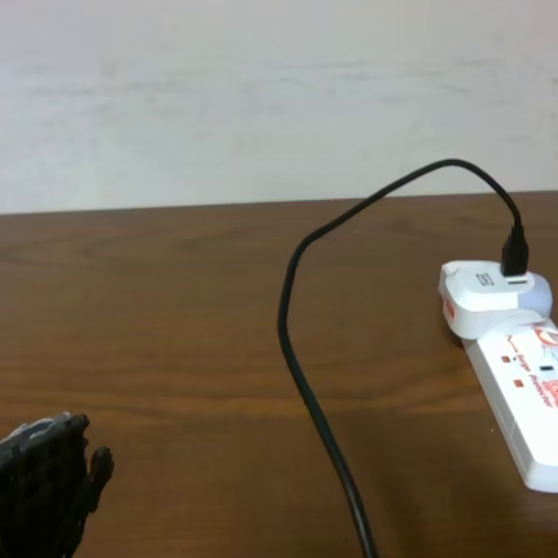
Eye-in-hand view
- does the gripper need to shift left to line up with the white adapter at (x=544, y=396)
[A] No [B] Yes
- A
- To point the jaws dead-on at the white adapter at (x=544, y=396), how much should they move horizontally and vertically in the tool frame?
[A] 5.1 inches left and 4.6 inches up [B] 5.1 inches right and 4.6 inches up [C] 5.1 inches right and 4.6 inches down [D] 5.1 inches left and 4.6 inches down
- C
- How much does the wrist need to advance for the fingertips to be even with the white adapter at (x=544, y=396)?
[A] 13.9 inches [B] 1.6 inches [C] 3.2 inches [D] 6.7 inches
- D
